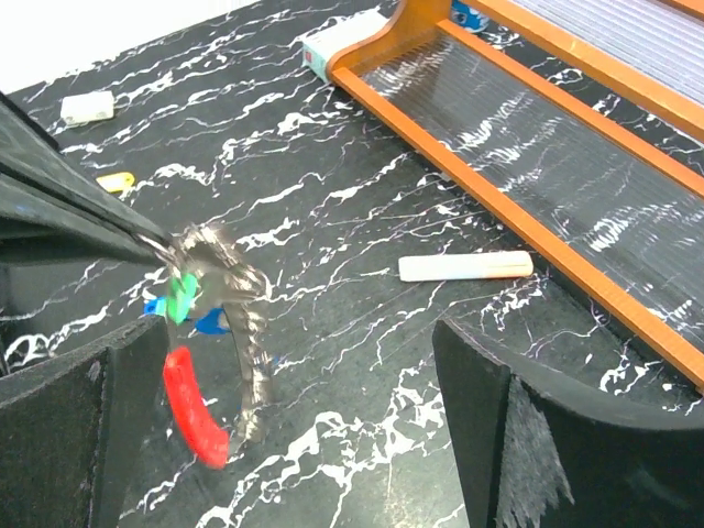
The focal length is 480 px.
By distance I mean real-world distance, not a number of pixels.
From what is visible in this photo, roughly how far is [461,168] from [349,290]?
0.558 feet

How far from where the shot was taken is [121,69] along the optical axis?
0.606m

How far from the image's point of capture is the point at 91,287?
0.425 meters

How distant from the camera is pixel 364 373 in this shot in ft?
1.269

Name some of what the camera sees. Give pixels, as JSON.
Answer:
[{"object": "yellow-headed key", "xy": [117, 180]}]

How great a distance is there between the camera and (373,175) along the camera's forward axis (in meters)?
0.505

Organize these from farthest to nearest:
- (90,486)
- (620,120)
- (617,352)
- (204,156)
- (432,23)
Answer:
(432,23), (620,120), (204,156), (617,352), (90,486)

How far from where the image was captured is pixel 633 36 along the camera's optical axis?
0.439 meters

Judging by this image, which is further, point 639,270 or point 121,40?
point 121,40

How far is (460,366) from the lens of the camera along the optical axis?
0.123 metres

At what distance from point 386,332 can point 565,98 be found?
0.352 m

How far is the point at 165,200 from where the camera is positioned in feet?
1.587

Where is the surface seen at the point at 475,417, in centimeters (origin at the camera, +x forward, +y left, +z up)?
(11.2, -2.9, -3.6)

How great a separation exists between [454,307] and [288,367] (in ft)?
0.500

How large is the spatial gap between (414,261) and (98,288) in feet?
0.955

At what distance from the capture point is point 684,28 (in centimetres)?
41.0

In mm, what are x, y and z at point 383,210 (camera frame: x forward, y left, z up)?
(479, -30, 53)

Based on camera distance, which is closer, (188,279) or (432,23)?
(188,279)
